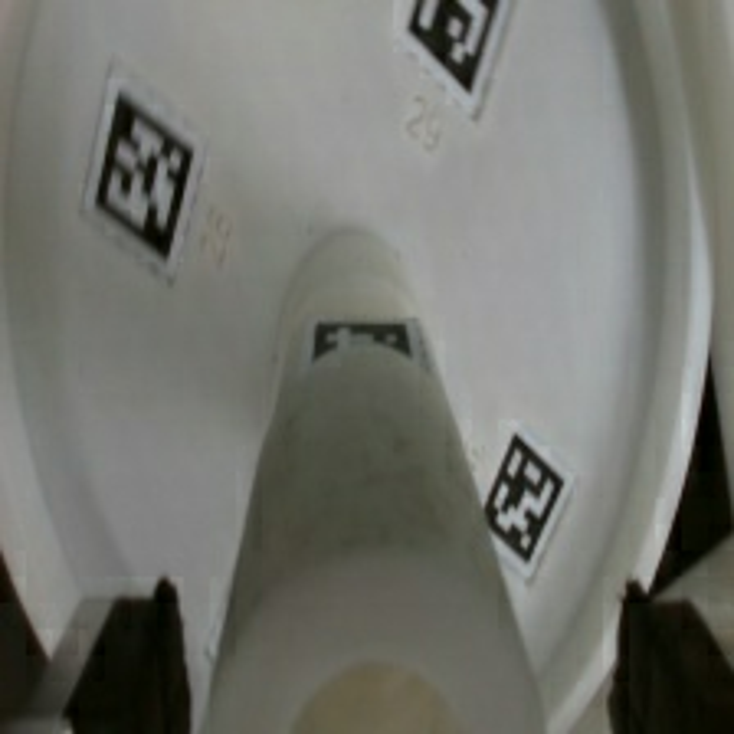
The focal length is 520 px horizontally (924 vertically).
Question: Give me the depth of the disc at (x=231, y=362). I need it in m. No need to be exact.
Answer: 0.15 meters

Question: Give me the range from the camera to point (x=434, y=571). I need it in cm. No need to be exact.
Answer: 6 centimeters

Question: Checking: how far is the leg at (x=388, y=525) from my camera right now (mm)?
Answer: 62 millimeters

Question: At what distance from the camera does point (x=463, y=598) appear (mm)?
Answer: 62 millimeters

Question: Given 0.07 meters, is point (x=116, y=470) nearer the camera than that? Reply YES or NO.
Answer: NO

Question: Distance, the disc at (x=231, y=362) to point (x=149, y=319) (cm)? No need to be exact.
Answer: 2 centimeters

